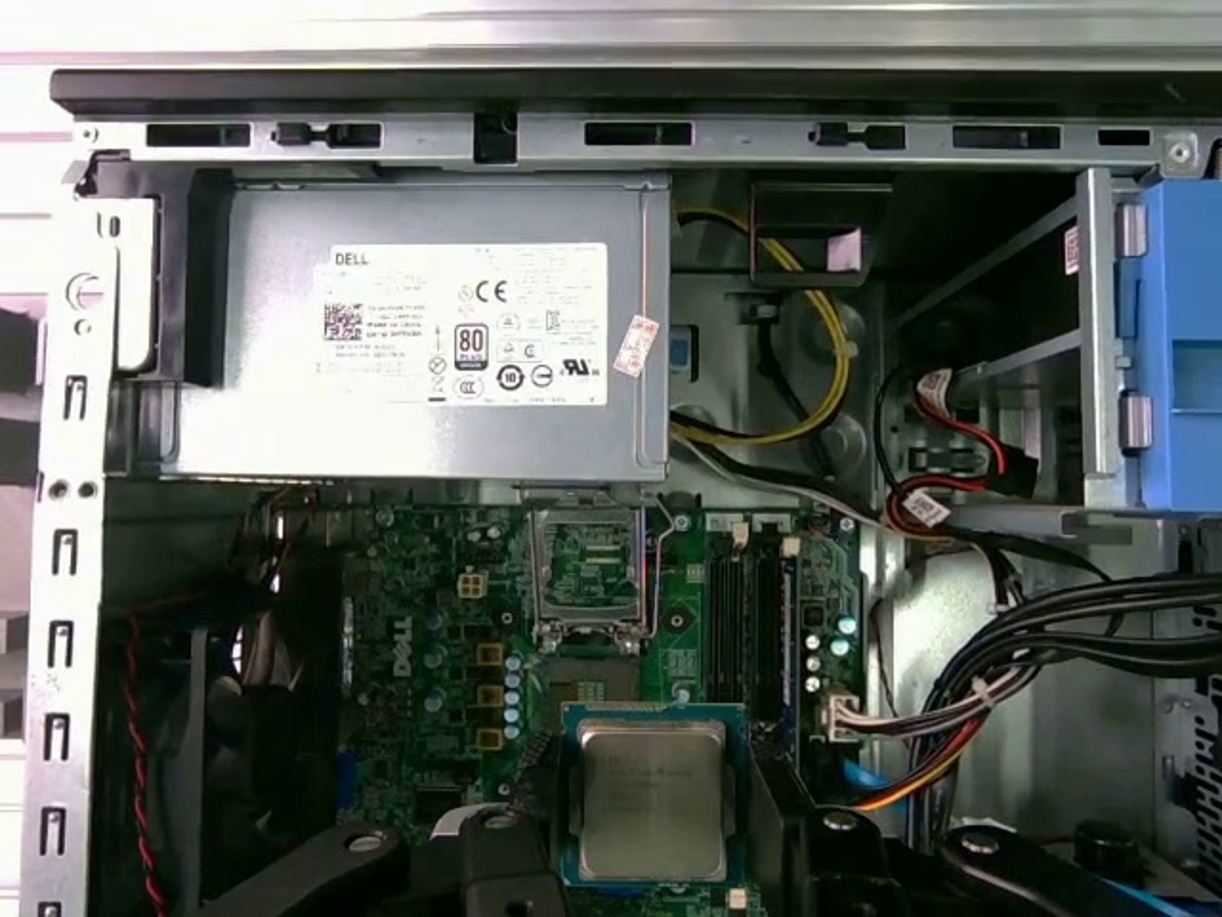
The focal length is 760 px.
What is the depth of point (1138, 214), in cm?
18.7
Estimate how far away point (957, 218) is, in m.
0.235
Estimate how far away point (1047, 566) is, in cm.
27.8
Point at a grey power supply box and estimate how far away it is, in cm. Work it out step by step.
Pixel: (461, 325)
Edge pixels: (225, 324), (666, 328)
Span in the image = sqrt((666 - 225)**2 + (328 - 324)**2) = 441 px
True span ~ 11.6 cm
Distance = focal length * true span / span in the image = 760 * 11.6 / 441 = 20.0 cm
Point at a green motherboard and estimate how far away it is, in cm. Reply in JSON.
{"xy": [493, 616], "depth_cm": 33.3}
